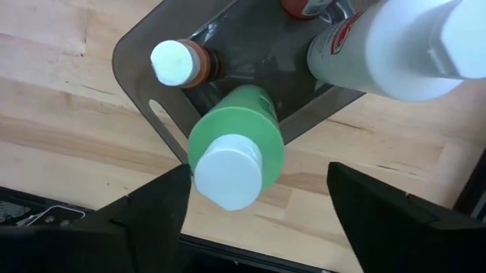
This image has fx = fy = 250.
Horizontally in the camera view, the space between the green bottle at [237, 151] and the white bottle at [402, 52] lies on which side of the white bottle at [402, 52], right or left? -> left
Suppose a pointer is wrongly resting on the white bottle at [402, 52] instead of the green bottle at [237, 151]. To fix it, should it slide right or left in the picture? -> left
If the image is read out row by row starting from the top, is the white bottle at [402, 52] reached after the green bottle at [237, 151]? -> no
